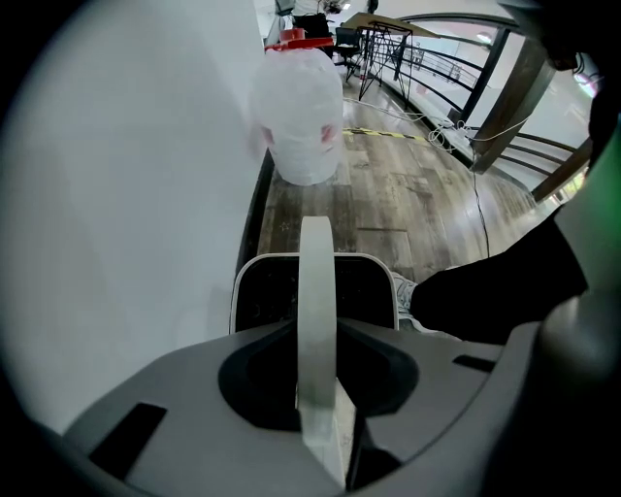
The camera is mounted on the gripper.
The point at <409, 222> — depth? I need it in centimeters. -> About 51.6cm.
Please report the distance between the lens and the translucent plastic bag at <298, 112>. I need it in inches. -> Around 11.7in.
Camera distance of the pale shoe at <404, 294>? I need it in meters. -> Its depth is about 0.364m.
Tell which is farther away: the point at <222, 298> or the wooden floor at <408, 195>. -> The wooden floor at <408, 195> sits farther back.
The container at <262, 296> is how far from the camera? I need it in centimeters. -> Maybe 27.0cm.
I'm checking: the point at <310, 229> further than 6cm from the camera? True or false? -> true
